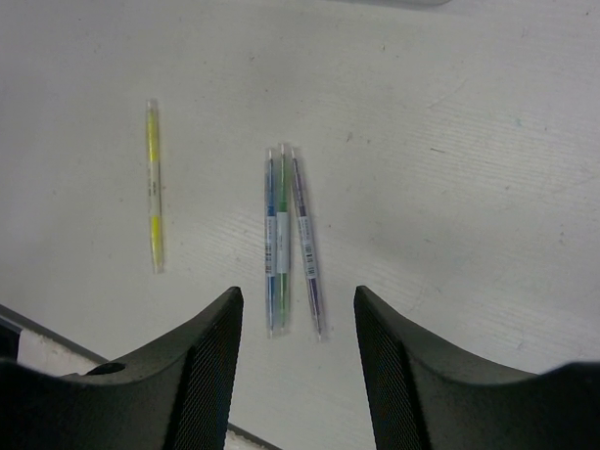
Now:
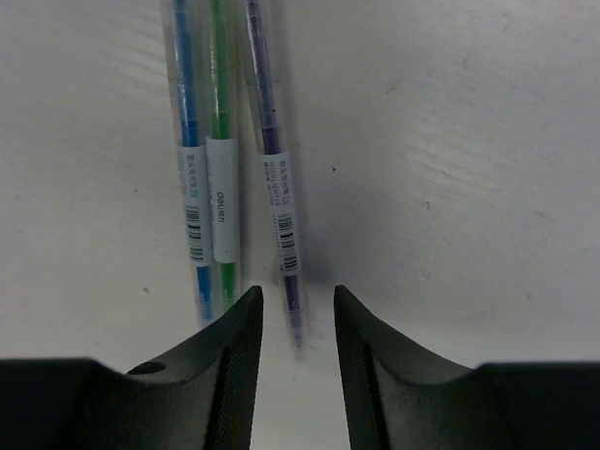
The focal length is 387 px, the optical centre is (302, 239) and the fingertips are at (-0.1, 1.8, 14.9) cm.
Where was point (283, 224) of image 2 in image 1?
[307, 249]
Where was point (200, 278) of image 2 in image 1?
[270, 283]
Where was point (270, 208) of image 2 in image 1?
[301, 242]
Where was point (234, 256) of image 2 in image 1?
[286, 269]
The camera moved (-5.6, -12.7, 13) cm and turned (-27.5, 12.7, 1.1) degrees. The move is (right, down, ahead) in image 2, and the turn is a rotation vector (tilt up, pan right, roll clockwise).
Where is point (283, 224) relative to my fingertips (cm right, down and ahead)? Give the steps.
In image 1: (307, 249)
Lens distortion: small
Without the rotation = (307, 249) rotated by (27.5, -12.7, -1.1) degrees = (212, 48)
Disparity in y = 48 - 224 = -176 px
Pixels from centre = 48 - 239 = -191 px
Depth = (focal length · move down - pixels from centre · move ahead) / disparity = (387 · (-12.7) - (-191) · 13) / (-176) = (-4914.9 - (-2483)) / (-176) = -2431.9 / (-176) = 13.8 cm
Right of the camera = (x - centre x) · depth / focal length = (283 - 302) · 13.8 / 387 = -0.7 cm
Down from the camera = (y - centre y) · depth / focal length = (224 - 239) · 13.8 / 387 = -0.5 cm
Offset = (right, down, depth) - fingertips = (-0.7, -0.5, 13.8) - (-0.1, 1.8, 14.9) = (-0.6, -2.3, -1.1) cm
Is that point where the fingertips would close? no
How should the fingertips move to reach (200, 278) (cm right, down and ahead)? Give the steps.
In image 1: (270, 283)
Lens distortion: small
Without the rotation = (270, 283) rotated by (27.5, -12.7, -1.1) degrees = (173, 89)
Disparity in y = 89 - 278 = -189 px
Pixels from centre = 89 - 239 = -150 px
Depth = (focal length · move down - pixels from centre · move ahead) / disparity = (387 · (-12.7) - (-150) · 13) / (-189) = (-4914.9 - (-1950)) / (-189) = -2964.9 / (-189) = 15.7 cm
Right of the camera = (x - centre x) · depth / focal length = (200 - 302) · 15.7 / 387 = -4.1 cm
Down from the camera = (y - centre y) · depth / focal length = (278 - 239) · 15.7 / 387 = 1.6 cm
Offset = (right, down, depth) - fingertips = (-4.1, 1.6, 15.7) - (-0.1, 1.8, 14.9) = (-4.0, -0.2, 0.8) cm
Is that point where the fingertips would close? maybe
